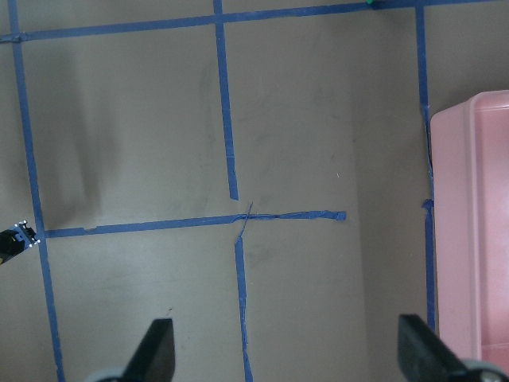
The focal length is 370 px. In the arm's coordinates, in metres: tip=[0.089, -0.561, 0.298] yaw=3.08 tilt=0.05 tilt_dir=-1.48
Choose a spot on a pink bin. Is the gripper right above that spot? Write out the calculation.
Pink bin: at (471, 130)
Spot straight below the gripper: (268, 227)
Offset right in the image ≈ 0.192 m
Offset up in the image ≈ 0.105 m
Image right, in the arm's axes = (cos(yaw), sin(yaw)) = (cos(3.08), sin(3.08)) = (-0.998, 0.062)
Image up, in the arm's axes = (-sin(yaw), cos(yaw)) = (-0.062, -0.998)
Move = offset right * image right + offset up * image up = 0.192 * (-0.998, 0.062) + 0.105 * (-0.062, -0.998) = (-0.198, -0.093) m
Target = tip + move = (0.089, -0.561) + (-0.198, -0.093) = (-0.109, -0.654) m
Distance to move = sqrt((-0.198)^2 + (-0.093)^2) = 0.219 m
Lined up (within 0.02 m)? 0.219 >= 0.02, so no
